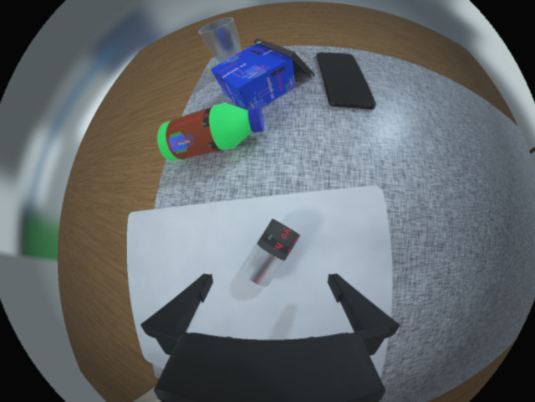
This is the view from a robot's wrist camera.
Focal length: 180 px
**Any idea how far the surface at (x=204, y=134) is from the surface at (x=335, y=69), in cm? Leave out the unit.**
23.9

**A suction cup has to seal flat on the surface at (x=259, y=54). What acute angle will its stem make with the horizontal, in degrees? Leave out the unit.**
90

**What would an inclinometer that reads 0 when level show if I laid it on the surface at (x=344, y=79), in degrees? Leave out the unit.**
0

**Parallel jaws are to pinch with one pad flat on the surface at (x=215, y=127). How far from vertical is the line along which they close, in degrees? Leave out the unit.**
39

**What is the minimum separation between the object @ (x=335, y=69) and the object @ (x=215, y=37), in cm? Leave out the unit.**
14.6

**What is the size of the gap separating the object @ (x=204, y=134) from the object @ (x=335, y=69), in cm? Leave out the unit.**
9.9

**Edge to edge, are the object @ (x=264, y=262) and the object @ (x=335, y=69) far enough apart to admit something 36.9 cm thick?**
No

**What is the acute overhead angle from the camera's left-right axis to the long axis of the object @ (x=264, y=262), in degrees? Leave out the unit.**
58

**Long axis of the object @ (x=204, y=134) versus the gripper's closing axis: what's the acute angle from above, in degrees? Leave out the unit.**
3

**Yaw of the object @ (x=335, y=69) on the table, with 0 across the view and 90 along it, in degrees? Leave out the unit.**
88

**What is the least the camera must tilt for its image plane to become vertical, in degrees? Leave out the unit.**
73

